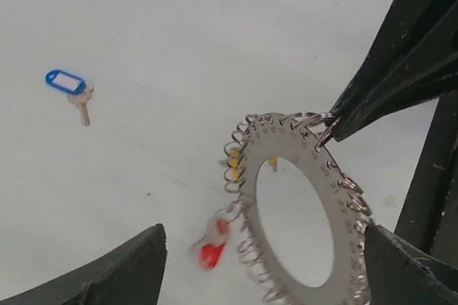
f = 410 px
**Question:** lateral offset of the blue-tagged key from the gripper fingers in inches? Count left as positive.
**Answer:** +9.3

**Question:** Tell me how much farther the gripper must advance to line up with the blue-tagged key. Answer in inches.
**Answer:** 12.2

